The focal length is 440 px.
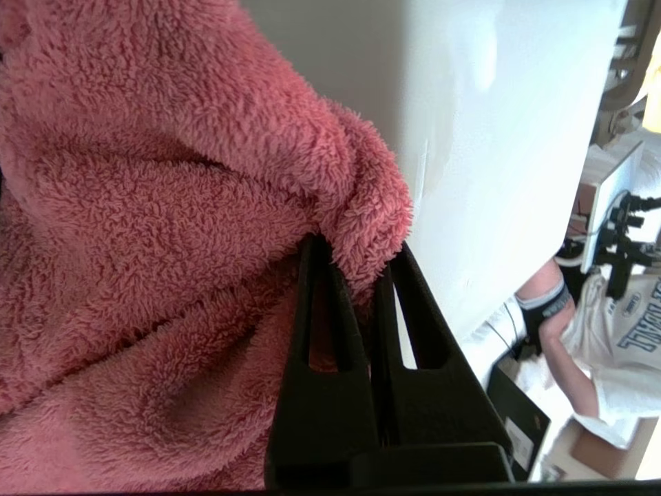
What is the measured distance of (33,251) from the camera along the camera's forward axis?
12.1 cm

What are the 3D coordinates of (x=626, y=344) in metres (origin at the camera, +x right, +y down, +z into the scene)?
(0.793, 0.259, 1.189)

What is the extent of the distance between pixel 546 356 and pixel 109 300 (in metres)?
1.319

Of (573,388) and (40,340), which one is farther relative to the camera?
(573,388)

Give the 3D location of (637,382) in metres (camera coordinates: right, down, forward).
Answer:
(0.792, 0.348, 1.145)

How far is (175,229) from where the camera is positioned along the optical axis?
11.6 centimetres

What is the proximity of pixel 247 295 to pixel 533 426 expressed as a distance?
1.075 m

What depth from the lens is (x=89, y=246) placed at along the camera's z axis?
0.384ft

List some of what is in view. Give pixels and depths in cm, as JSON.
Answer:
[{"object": "towel", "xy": [156, 207], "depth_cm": 11.4}]

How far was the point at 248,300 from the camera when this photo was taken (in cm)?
12.9

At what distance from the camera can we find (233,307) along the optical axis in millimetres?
127

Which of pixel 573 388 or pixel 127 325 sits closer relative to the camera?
pixel 127 325

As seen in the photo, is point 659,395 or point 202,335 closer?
point 202,335

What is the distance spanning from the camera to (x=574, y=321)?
1.238 meters

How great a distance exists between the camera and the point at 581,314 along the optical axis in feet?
4.059

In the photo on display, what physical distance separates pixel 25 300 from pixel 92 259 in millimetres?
23

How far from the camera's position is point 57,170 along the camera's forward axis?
11.0 centimetres

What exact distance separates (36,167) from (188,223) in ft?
0.128
